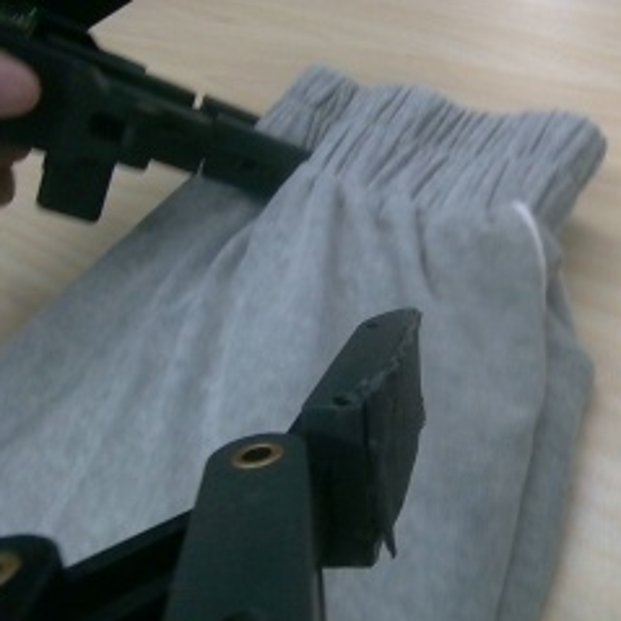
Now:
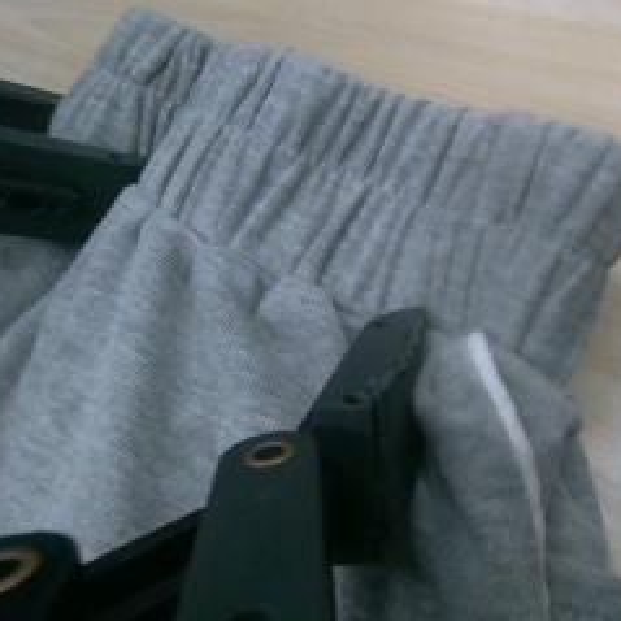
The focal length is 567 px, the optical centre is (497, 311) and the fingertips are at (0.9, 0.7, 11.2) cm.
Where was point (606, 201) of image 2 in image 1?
[582, 147]
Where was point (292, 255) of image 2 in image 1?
[400, 190]
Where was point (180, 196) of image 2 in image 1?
[339, 163]
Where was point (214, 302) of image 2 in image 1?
[359, 212]
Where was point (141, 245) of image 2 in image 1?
[315, 188]
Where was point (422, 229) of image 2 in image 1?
[473, 167]
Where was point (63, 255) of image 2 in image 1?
[257, 203]
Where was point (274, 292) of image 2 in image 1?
[386, 207]
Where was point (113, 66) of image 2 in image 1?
[299, 96]
